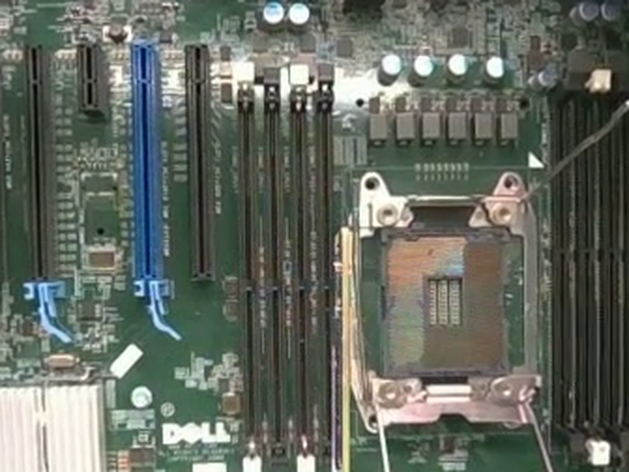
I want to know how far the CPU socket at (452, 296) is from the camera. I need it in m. 0.294
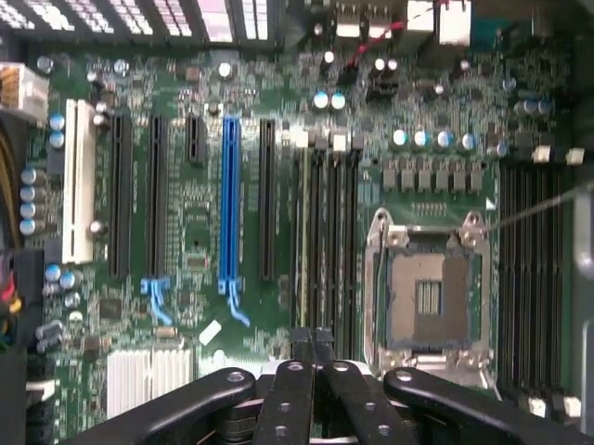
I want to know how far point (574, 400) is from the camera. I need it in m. 0.204
